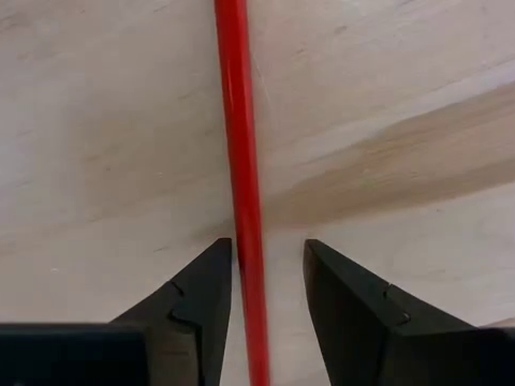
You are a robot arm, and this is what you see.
Lateral offset direction of the thin red pencil relative to the TCP: left or right?

Confirmed: left.

